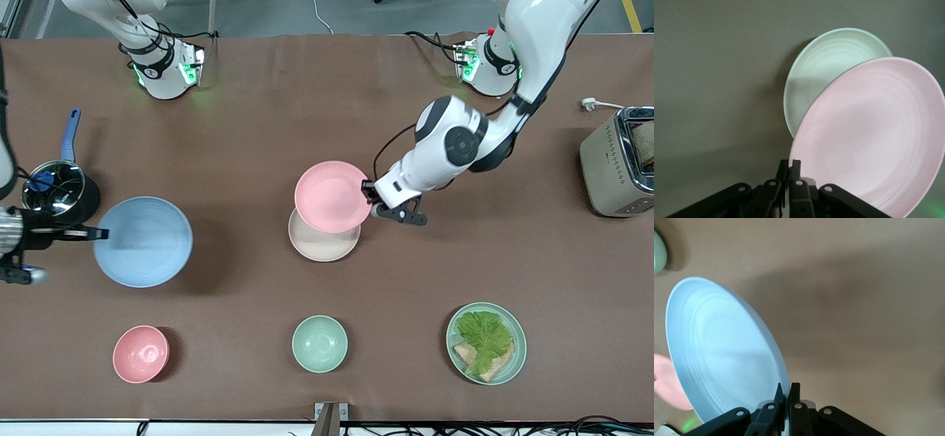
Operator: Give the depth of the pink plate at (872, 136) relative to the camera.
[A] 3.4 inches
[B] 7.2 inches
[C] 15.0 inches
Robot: [B] 7.2 inches
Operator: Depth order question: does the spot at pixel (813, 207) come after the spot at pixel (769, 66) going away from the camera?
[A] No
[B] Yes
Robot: [A] No
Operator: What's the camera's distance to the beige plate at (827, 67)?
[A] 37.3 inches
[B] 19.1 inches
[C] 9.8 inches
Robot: [C] 9.8 inches
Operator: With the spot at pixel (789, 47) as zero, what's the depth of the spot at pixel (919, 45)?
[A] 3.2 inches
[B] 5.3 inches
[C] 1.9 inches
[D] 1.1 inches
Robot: [A] 3.2 inches
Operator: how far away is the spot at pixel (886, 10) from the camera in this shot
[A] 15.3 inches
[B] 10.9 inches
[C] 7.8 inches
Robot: [B] 10.9 inches
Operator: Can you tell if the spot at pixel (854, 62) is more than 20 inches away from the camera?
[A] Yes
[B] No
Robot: [B] No
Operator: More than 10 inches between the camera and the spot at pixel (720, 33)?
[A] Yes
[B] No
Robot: [B] No
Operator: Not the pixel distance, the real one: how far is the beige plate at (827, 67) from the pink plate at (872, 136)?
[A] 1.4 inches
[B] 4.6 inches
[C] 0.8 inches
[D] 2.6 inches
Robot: [B] 4.6 inches
